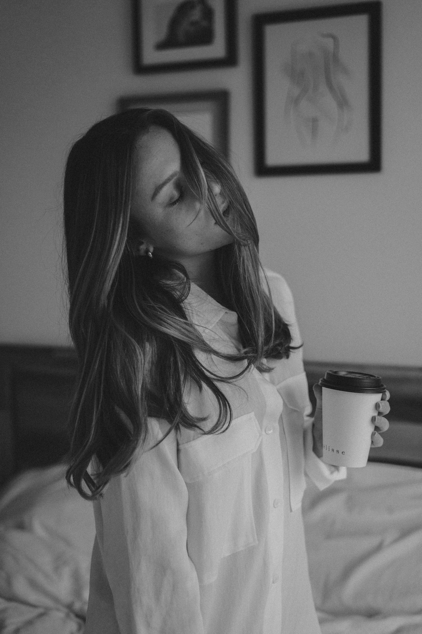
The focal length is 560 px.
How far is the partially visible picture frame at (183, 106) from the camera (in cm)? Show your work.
Edges: (118, 110), (229, 110)
Actual size: about 37.5 cm
Size in pixels = 229 - 118 = 111 px
Depth = focal length * actual size / size in pixels = 560 * 37.5 / 111 = 189.2 cm
